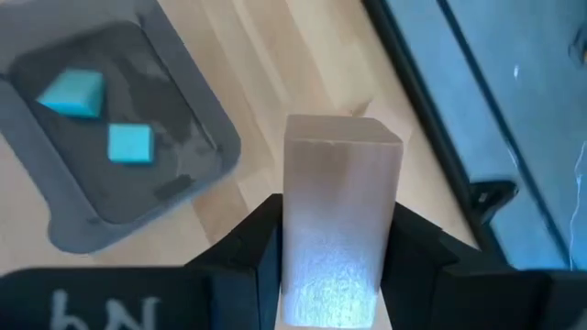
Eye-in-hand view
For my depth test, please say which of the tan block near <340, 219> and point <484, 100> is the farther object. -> It's point <484, 100>.
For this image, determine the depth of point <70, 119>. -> That's 267 millimetres.
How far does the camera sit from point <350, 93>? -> About 358 millimetres.
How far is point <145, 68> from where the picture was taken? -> Approximately 292 millimetres.
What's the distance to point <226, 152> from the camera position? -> Its depth is about 293 millimetres.
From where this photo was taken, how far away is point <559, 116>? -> Depth: 1797 millimetres.
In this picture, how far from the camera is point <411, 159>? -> Point <411, 159> sits about 372 millimetres away.
